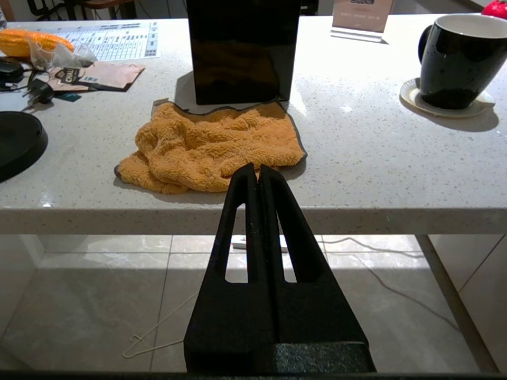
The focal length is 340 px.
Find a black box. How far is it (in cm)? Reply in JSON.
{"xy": [242, 50], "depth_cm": 43.8}
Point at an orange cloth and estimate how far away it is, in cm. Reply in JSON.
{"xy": [211, 150], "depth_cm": 35.7}
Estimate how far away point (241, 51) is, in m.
0.439
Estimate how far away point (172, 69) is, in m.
0.584
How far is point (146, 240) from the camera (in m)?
1.565
